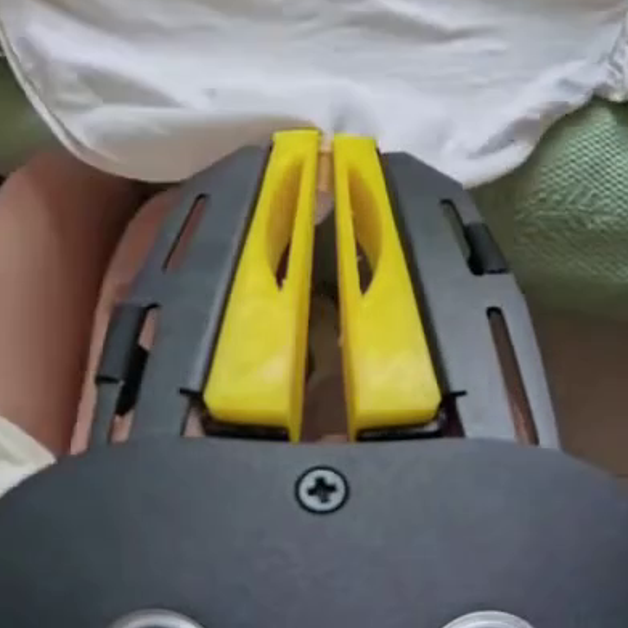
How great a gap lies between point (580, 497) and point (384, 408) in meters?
0.031

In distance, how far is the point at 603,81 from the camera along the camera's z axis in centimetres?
29.9

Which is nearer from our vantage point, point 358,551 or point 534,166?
point 358,551

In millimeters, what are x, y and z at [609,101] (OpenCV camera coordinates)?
(265, -167, 312)

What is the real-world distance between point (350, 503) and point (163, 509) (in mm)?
23

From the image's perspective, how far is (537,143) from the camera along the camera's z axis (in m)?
0.312

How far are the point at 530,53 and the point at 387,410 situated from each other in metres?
0.361

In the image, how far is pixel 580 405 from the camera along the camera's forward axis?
0.717 m

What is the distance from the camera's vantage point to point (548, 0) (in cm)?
29.2

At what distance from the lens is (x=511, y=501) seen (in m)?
0.054

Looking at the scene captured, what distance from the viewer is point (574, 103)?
0.983 feet

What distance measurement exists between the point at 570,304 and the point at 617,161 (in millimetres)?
131

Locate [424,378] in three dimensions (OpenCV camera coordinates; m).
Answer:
(0.017, 0.011, 0.072)

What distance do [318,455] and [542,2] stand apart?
0.416m

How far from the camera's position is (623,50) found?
0.292 metres

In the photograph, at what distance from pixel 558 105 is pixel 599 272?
147 millimetres

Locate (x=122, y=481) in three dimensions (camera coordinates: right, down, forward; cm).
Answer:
(-2.4, 2.3, 5.7)

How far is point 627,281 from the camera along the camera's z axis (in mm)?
337

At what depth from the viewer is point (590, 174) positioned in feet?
1.019

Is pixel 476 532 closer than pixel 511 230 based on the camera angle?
Yes

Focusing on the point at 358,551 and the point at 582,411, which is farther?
the point at 582,411

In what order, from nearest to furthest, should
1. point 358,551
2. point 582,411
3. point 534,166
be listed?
point 358,551
point 534,166
point 582,411

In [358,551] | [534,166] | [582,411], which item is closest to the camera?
[358,551]
